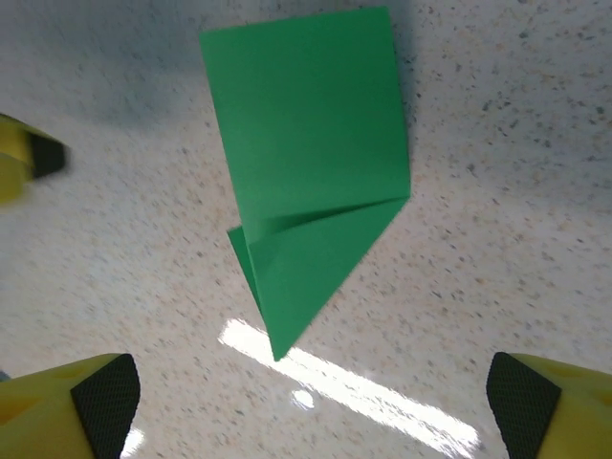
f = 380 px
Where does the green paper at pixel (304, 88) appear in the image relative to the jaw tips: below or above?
Above.

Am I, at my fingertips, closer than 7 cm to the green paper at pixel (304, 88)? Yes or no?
No.

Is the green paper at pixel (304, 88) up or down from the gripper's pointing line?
Up.

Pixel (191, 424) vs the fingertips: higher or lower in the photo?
Lower.

